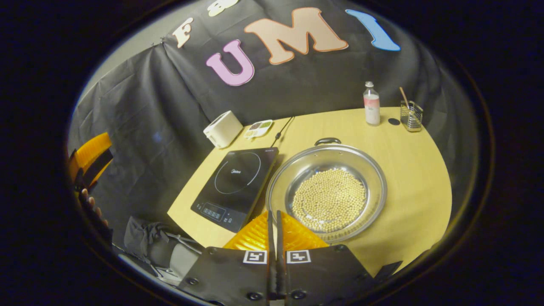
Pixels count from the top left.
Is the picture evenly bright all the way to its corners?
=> No, the corners are black.
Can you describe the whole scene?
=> A gripper with yellow-orange fingers reaches over a light wooden table, seen through a fisheye lens. On the table are a black cooktop, a metal pan holding many small beige pieces, a bottle and a few other small items. Dark cloth hangs behind it, with large colourful letters on it.
whether the point at (258, 127) is farther from the viewer than the bottle at (371, 109)
Return JSON.
=> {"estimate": true}
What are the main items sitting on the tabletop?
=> A black cooktop, a metal pan of small beige pieces, a bottle, a white boxy object, and a small metal holder.
